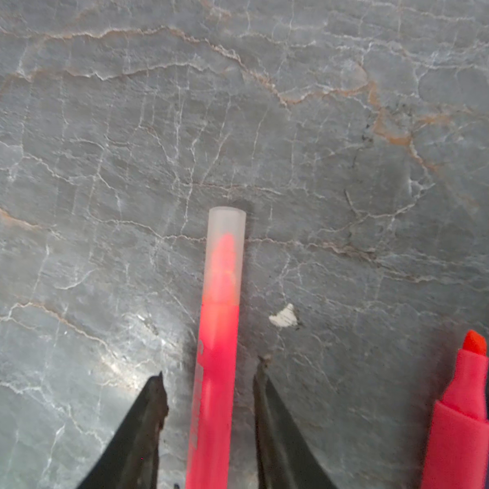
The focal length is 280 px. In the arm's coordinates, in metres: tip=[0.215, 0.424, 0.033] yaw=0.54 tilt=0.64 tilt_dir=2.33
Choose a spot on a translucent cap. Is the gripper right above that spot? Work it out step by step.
Translucent cap: at (225, 253)
Where the gripper would land: (207, 381)
Error right in the image ≈ 0.007 m
Error up in the image ≈ 0.045 m
Image right, in the arm's axes = (cos(yaw), sin(yaw)) = (cos(0.54), sin(0.54)) = (0.858, 0.514)
Image up, in the arm's axes = (-sin(yaw), cos(yaw)) = (-0.514, 0.858)
Move = error right × image right + error up × image up = 0.007 × (0.858, 0.514) + 0.045 × (-0.514, 0.858) = (-0.017, 0.042) m
New position = tip + move = (0.215, 0.424) + (-0.017, 0.042) = (0.198, 0.466) m
Length of the move = √((-0.017)² + 0.042²) = 0.045 m
Lined up (within 0.02 m)? 0.045 ≥ 0.02, so no
